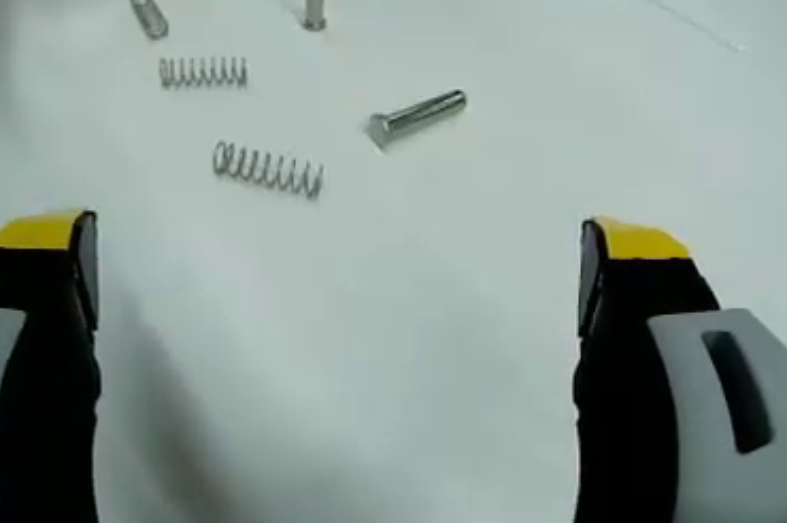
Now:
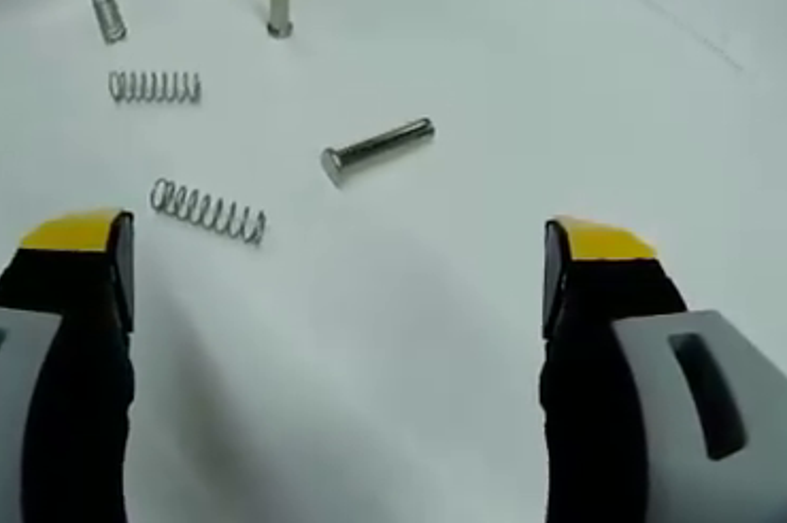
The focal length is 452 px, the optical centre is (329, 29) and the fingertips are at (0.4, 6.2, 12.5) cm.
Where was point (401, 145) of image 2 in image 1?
[439, 114]
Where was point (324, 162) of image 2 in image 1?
[369, 128]
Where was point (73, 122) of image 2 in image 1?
[119, 111]
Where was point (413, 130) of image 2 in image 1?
[448, 101]
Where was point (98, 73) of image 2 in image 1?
[145, 64]
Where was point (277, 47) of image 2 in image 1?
[312, 39]
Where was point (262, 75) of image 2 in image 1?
[301, 62]
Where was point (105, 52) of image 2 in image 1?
[148, 47]
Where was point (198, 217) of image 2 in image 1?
[260, 175]
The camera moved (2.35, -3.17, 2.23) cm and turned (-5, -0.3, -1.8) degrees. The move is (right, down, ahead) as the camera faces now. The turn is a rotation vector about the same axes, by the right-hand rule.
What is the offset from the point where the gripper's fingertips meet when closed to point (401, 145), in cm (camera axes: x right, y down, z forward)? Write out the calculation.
Same point in image 1: (439, 114)
Lens distortion: small
With the camera's turn undone = (439, 114) rotated by (5, 0.3, 1.8) degrees = (438, 77)
Shift in y = 77 - 145 = -68 px
Pixels from centre = 77 - 29 = 48 px
Depth = (focal length * move down - pixels from centre * move ahead) / shift = (452 * (-3.17) - 48 * 2.23) / (-68) = (-1432.84 - 107.04) / (-68) = -1539.88 / (-68) = 22.6 cm
Right of the camera: about 3.8 cm
Down from the camera: about 6.0 cm
Offset = (right, down, depth) - fingertips = (3.8, 6.0, 22.6) - (0.4, 6.2, 12.5) = (3.4, -0.2, 10.1) cm
Is that point where the fingertips would close? no
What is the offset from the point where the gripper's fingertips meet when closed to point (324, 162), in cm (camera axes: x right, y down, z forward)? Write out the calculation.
Same point in image 1: (369, 128)
Lens distortion: small
With the camera's turn undone = (369, 128) rotated by (5, 0.3, 1.8) degrees = (368, 89)
Shift in y = 89 - 162 = -73 px
Pixels from centre = 89 - 29 = 60 px
Depth = (focal length * move down - pixels from centre * move ahead) / shift = (452 * (-3.17) - 60 * 2.23) / (-73) = (-1432.84 - 133.8) / (-73) = -1566.64 / (-73) = 21.5 cm
Right of the camera: about -0.2 cm
Down from the camera: about 6.5 cm
Offset = (right, down, depth) - fingertips = (-0.2, 6.5, 21.5) - (0.4, 6.2, 12.5) = (-0.6, 0.3, 9.0) cm
Is that point where the fingertips would close? no
